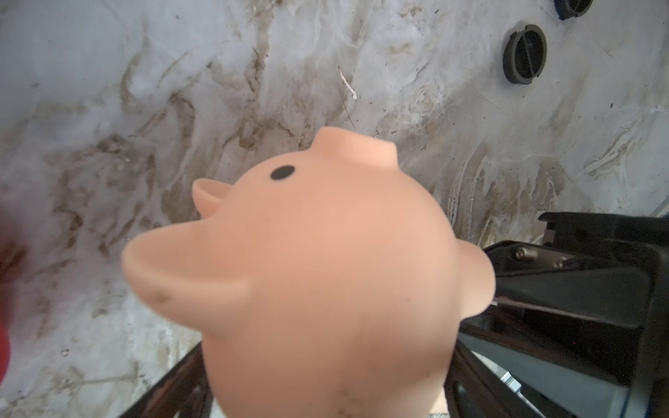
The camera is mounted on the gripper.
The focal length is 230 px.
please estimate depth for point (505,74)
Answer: roughly 0.175 m
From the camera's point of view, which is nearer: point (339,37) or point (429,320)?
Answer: point (429,320)
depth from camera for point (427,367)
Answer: roughly 0.065 m
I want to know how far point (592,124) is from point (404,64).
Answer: roughly 0.210 m
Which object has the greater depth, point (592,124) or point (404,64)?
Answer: point (592,124)
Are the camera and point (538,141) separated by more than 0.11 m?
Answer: yes
